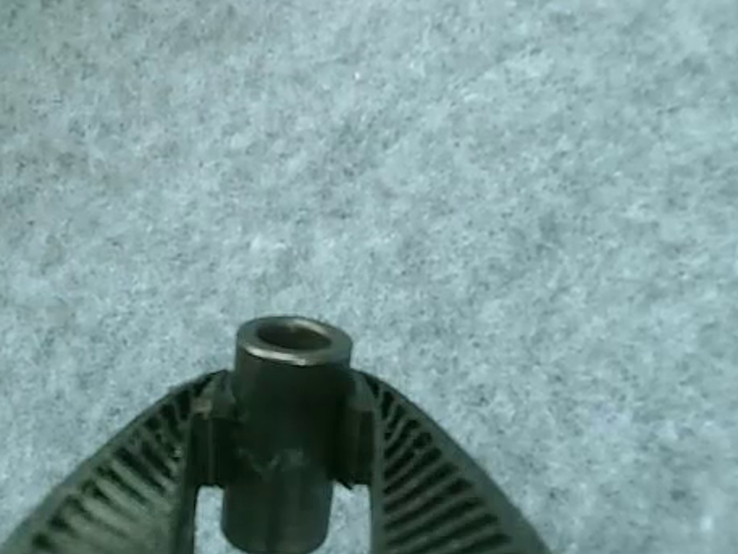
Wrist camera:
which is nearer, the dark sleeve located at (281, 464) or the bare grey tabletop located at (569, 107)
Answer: the dark sleeve
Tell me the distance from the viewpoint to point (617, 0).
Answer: 0.161 meters
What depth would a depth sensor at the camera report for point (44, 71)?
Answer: 0.203 meters
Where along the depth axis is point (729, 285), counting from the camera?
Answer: 0.145 meters
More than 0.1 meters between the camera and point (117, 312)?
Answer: yes
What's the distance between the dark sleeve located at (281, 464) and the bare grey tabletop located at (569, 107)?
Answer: 0.100 meters
